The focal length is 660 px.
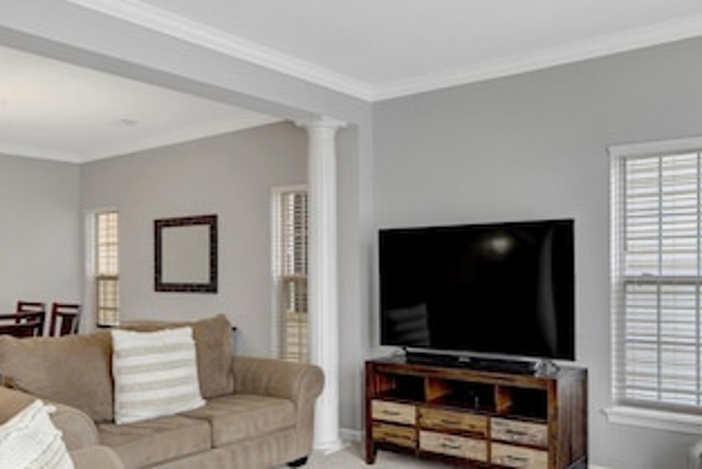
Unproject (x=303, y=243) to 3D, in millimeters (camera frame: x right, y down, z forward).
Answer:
(-372, 95, 5595)

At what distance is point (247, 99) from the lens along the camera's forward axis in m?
4.19

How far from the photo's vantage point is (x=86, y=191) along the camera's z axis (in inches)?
304

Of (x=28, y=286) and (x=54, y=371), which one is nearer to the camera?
(x=54, y=371)

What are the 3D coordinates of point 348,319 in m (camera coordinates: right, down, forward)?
(0.00, 0.63, 4.77)

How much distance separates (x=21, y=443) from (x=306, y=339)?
3730 mm

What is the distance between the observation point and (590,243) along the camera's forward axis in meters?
3.81

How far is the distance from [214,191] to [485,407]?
11.3 feet

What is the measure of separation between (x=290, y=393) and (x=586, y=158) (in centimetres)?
237

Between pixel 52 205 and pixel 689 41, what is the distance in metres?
6.53

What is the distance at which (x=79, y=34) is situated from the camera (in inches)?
130

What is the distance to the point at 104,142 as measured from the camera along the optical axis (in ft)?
23.1

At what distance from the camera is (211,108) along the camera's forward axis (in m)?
5.69

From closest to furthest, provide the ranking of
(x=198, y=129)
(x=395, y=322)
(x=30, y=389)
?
(x=30, y=389) < (x=395, y=322) < (x=198, y=129)

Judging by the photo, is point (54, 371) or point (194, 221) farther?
point (194, 221)

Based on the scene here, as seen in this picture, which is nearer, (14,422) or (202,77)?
(14,422)

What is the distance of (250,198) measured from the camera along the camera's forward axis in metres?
5.91

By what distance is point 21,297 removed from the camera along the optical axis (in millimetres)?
7299

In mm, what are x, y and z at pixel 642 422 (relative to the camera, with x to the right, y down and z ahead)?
(1675, 1082, 3553)

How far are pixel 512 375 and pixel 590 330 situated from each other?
59 cm

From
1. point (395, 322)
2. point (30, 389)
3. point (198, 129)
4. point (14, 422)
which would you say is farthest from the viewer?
point (198, 129)

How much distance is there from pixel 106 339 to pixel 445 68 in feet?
8.98

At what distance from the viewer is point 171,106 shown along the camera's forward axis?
5637 millimetres
